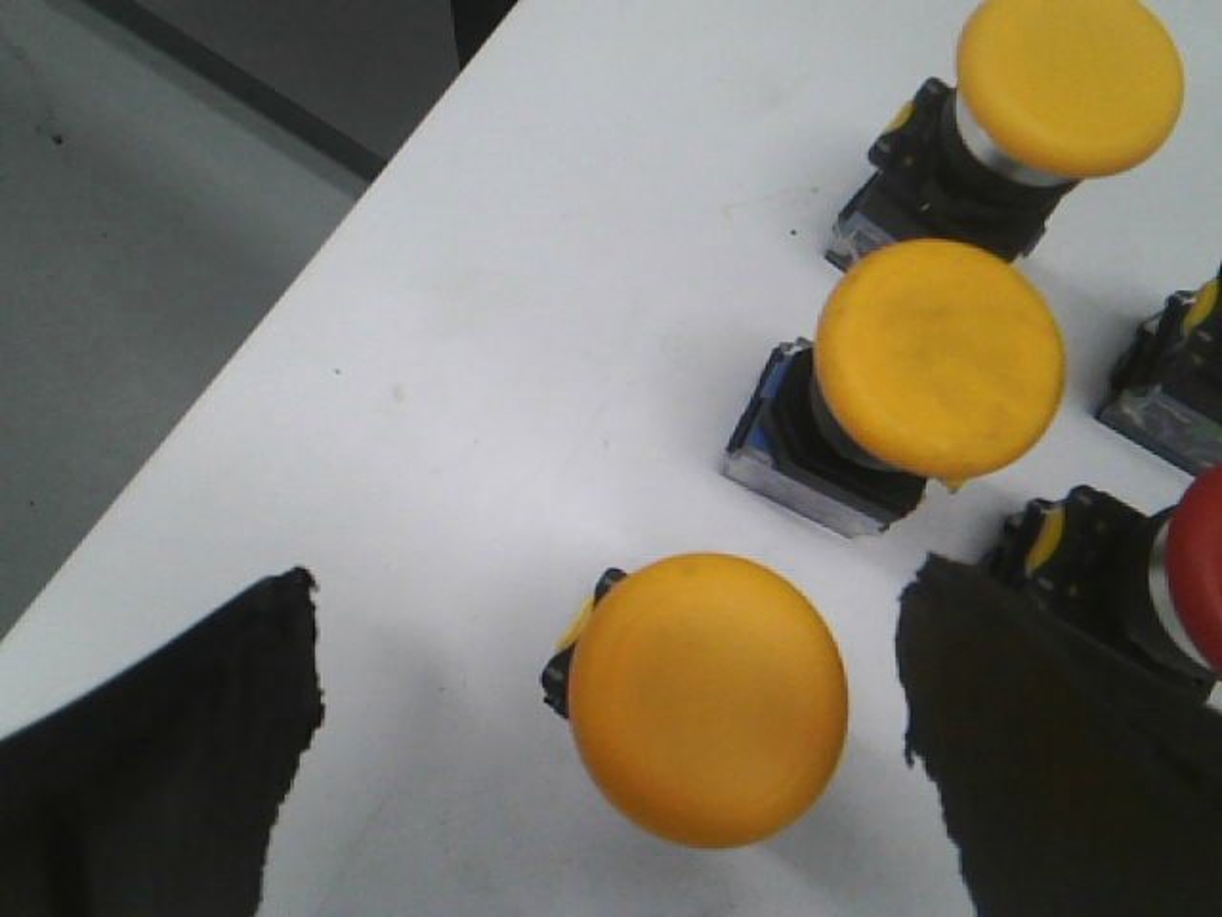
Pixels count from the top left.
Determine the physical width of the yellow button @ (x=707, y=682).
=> Approximately 38 mm
